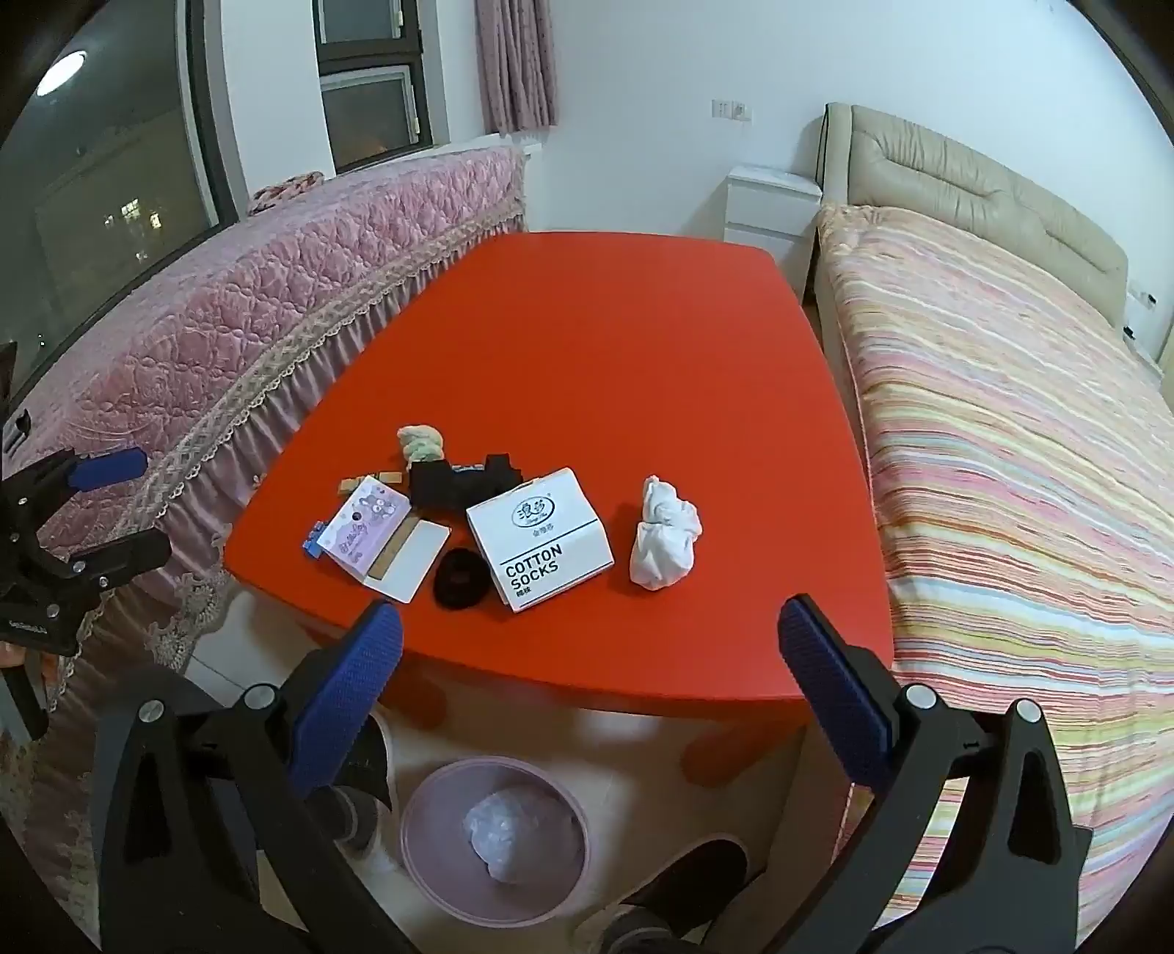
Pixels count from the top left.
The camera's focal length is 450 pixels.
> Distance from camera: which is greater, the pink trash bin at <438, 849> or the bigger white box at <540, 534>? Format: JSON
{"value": "pink trash bin"}
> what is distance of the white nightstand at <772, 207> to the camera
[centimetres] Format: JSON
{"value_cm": 132.1}
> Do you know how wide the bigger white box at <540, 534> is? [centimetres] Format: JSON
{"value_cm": 6.6}
